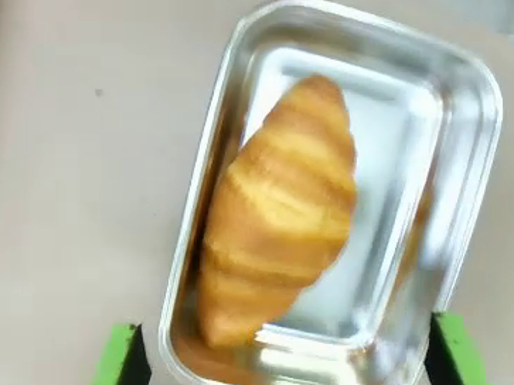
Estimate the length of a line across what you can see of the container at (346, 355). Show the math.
Actual span ≈ 12.7 cm
Endpoints: (193, 176), (465, 250)
Span in the image = √((465 - 193)² + (250 - 176)²) = 282 px
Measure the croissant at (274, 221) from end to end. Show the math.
Actual span ≈ 12.5 cm
Endpoints: (198, 320), (349, 126)
Span in the image = √((349 - 198)² + (320 - 126)²) = 246 px
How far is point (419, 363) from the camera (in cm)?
23.0
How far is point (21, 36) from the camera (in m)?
0.252
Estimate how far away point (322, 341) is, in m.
0.285
